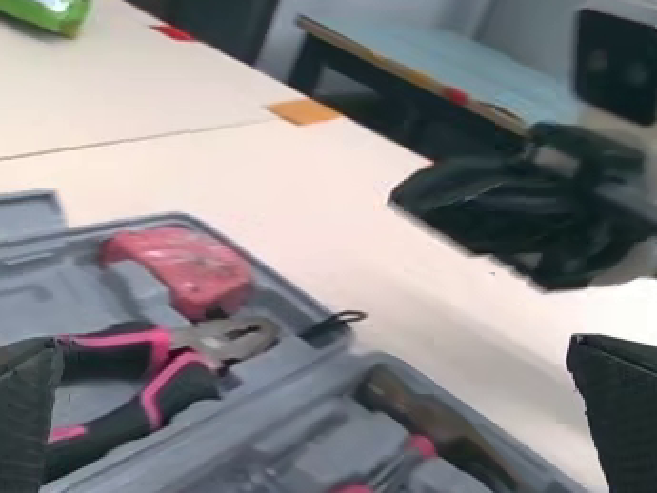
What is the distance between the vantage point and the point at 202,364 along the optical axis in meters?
0.275

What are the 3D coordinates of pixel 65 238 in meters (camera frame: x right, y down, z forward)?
(-0.113, -0.003, 0.316)

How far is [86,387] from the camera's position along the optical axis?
0.822 ft

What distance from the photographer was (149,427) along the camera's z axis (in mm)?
237

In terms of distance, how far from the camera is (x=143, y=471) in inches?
8.48

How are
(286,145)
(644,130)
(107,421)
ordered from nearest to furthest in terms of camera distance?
(107,421)
(644,130)
(286,145)

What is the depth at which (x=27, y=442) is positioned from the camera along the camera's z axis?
8.6 centimetres

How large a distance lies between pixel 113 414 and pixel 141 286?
8.8 cm

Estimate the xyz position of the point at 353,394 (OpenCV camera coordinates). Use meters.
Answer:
(0.010, 0.063, 0.317)

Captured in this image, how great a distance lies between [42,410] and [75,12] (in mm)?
633

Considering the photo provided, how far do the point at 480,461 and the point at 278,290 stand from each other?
0.400 feet

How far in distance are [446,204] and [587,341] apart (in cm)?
16.4

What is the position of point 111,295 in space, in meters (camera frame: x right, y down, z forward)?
(-0.091, 0.021, 0.308)

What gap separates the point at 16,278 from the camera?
0.290 metres

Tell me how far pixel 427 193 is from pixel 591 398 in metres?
0.174

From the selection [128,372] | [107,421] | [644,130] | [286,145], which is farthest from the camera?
[286,145]

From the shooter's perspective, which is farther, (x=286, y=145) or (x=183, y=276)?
(x=286, y=145)

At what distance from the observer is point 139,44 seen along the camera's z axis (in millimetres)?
754

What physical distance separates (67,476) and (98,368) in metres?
0.060

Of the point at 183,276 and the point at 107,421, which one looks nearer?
the point at 107,421

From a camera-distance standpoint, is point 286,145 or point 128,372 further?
point 286,145

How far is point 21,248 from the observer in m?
0.296

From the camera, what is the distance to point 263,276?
0.366m
